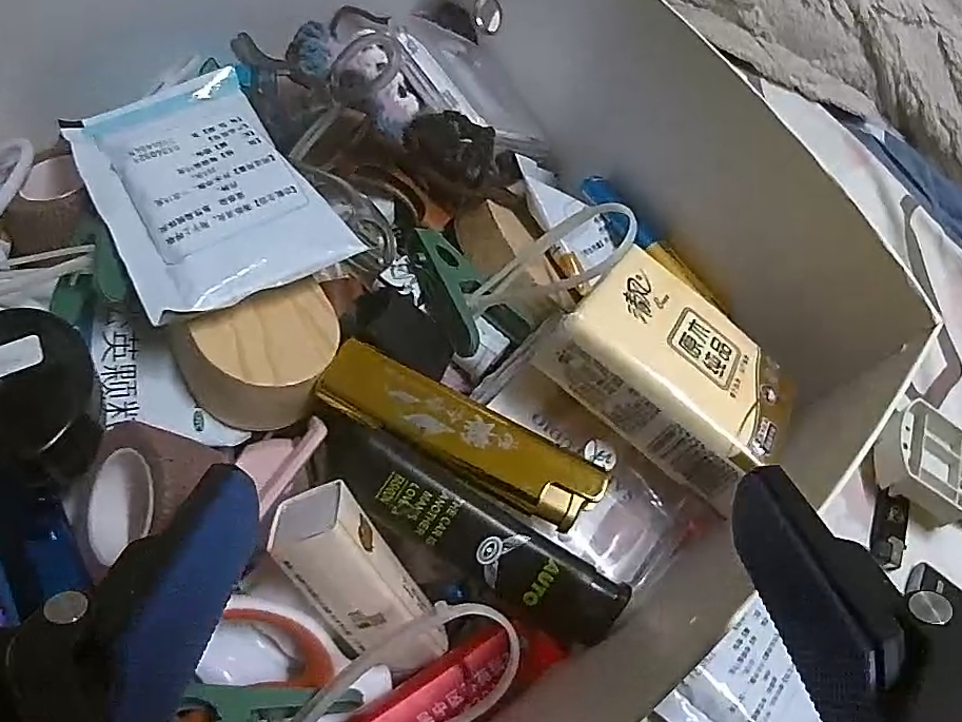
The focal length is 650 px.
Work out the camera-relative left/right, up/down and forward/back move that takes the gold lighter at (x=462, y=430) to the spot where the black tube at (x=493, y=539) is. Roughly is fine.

Right by 0 inches, then down by 1 inch, then back by 1 inch

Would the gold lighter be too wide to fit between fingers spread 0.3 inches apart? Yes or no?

Yes

